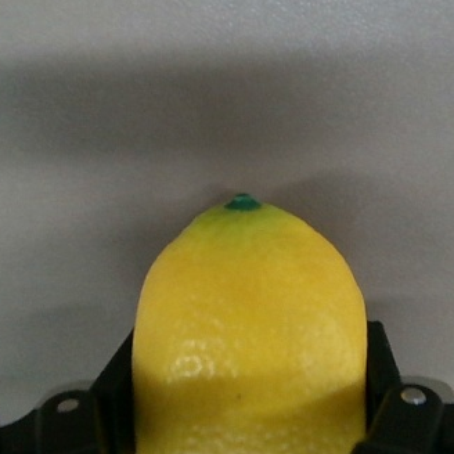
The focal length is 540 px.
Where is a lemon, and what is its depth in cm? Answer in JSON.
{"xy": [251, 335], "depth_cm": 11.1}
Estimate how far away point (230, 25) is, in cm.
14.4
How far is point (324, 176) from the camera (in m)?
0.155
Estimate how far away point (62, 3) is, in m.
0.140
